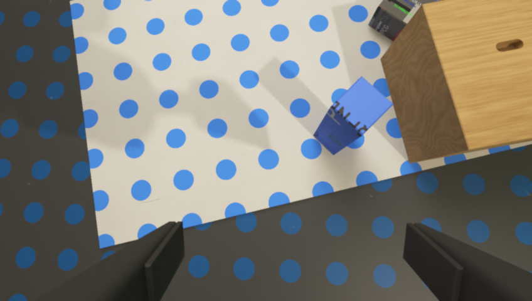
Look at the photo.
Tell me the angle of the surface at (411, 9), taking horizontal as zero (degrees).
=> around 0°
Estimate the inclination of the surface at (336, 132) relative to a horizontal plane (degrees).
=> around 90°
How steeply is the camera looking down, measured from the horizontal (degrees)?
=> around 80°
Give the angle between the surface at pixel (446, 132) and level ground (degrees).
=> around 90°
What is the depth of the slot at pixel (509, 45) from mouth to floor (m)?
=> around 0.006m
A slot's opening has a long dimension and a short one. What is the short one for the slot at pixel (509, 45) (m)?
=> around 0.006m
